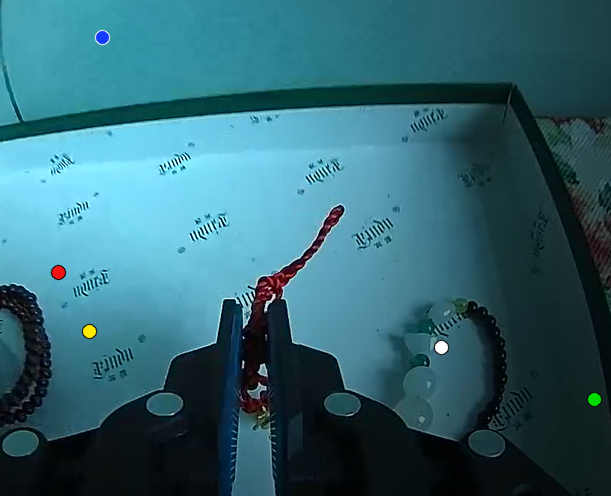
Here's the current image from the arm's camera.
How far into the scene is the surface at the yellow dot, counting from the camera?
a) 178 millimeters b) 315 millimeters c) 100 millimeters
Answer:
a
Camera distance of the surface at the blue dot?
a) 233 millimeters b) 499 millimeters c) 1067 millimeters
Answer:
a
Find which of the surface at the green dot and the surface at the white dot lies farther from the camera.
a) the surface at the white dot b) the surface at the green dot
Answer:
a
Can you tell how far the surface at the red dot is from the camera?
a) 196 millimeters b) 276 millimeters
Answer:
a
